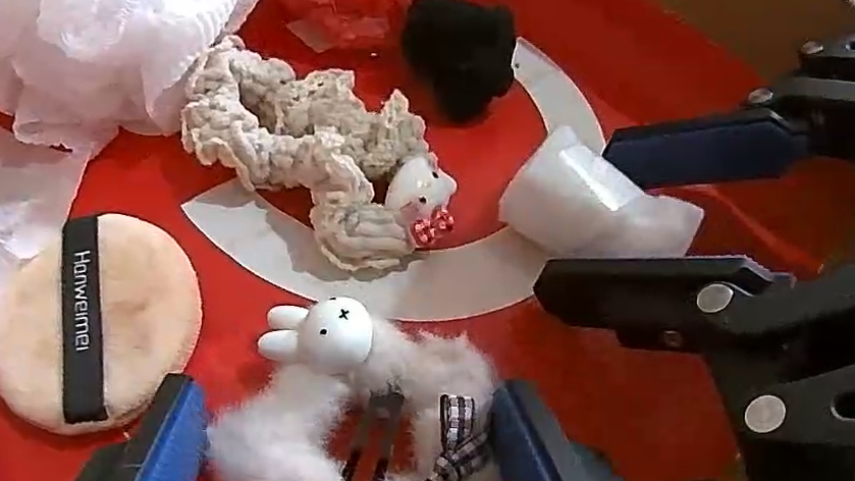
Q1. If you average the pixel positions of the plush toy at (x=455, y=46) and the round powder puff at (x=149, y=284), is the result to the left or right of the plush toy at (x=455, y=46)?
A1. left

Q2. Pushing the round powder puff at (x=149, y=284) over toward the plush toy at (x=455, y=46): left or right, camera view?
A2. right

